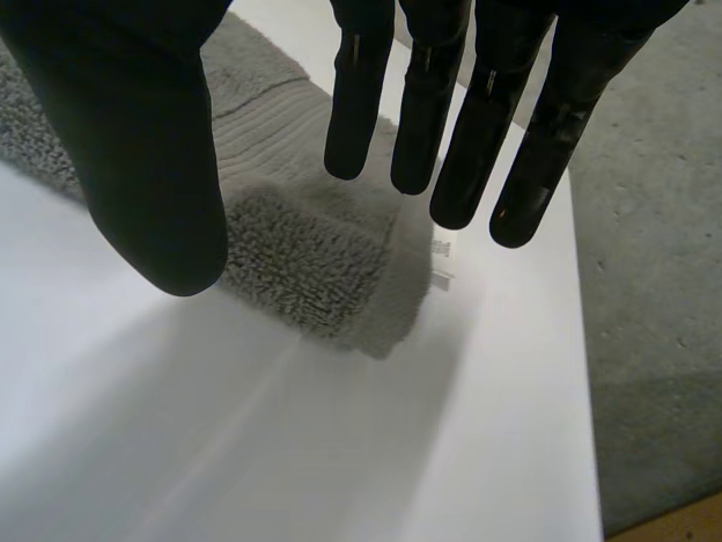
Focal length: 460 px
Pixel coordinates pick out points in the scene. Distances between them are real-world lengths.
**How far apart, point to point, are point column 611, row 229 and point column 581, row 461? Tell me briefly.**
Estimated: 51.3 cm.

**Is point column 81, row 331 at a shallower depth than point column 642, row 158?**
yes

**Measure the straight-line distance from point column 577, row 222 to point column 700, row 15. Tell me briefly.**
roughly 26.9 cm

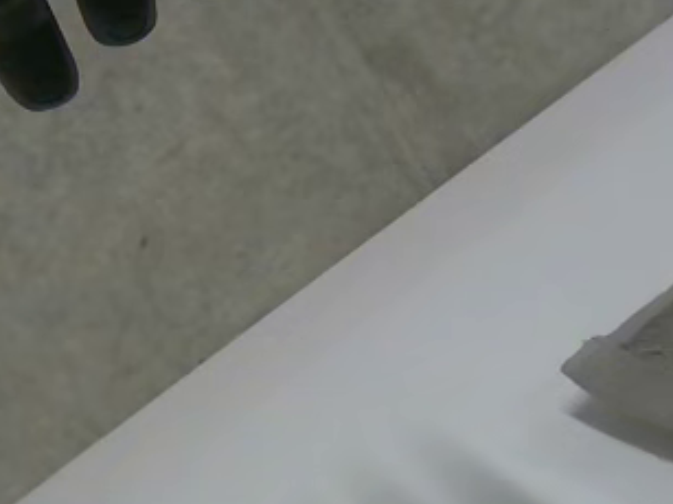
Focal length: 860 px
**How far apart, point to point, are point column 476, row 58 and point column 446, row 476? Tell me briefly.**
Estimated: 47.7 cm.

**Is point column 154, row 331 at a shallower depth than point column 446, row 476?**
no

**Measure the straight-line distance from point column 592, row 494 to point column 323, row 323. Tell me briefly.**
roughly 33.0 cm

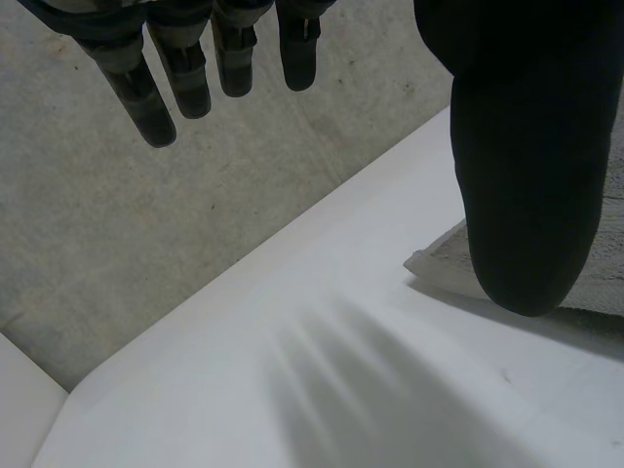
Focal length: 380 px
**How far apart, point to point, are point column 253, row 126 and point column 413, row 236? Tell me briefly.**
Estimated: 38.9 cm.

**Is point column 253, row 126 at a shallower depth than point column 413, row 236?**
no

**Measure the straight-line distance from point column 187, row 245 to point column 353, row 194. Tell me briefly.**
roughly 28.6 cm

